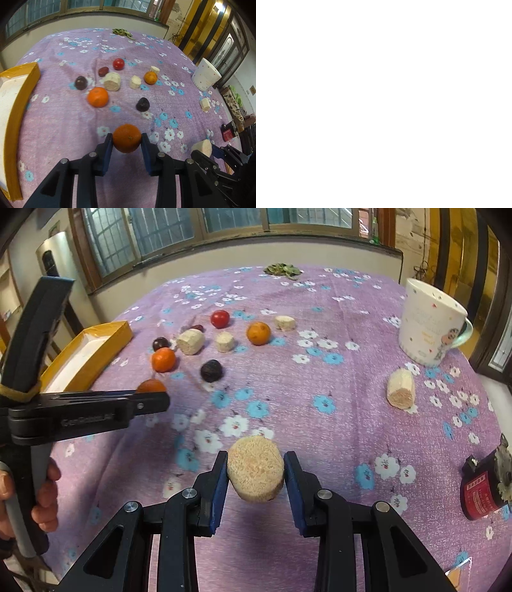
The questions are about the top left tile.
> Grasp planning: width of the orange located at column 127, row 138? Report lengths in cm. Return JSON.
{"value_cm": 3.3}
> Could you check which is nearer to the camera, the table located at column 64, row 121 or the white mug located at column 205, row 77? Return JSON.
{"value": "table"}
